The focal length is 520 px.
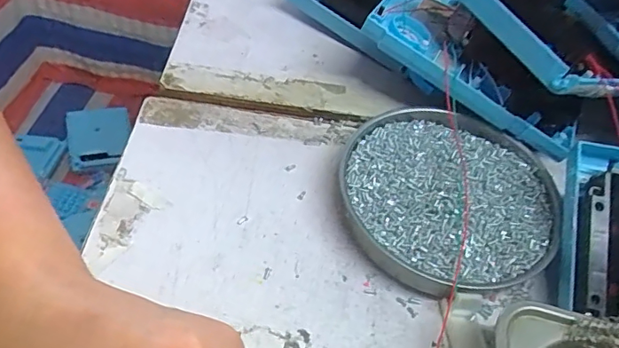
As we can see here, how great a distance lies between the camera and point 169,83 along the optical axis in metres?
0.370

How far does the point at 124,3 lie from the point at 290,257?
3.299ft

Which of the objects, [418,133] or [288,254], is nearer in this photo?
[288,254]

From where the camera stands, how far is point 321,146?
368 mm

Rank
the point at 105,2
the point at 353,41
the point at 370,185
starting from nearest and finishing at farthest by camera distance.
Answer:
1. the point at 370,185
2. the point at 353,41
3. the point at 105,2

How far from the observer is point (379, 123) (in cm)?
35.6

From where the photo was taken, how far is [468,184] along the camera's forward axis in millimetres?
341

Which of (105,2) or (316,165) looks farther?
(105,2)

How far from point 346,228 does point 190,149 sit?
0.117 meters

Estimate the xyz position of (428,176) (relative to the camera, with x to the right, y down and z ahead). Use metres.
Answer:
(0.079, 0.001, 0.346)

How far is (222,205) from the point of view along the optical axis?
1.058 feet

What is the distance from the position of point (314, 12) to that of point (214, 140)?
0.495 ft

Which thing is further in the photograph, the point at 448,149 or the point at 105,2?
the point at 105,2

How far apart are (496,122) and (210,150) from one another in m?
0.196

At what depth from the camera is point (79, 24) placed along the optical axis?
3.914 feet

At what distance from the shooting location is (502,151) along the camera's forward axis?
35.7 cm

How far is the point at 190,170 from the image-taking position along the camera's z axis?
1.108ft

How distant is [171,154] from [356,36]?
177 mm

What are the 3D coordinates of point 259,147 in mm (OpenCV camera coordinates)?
(-34, -18, 357)

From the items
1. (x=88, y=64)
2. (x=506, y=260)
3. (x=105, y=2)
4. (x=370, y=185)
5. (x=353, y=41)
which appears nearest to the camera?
(x=506, y=260)

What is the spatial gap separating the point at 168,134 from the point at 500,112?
0.225 meters

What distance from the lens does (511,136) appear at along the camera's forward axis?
1.167 ft

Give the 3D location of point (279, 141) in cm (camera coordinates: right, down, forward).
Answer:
(-2.1, -2.3, 36.4)
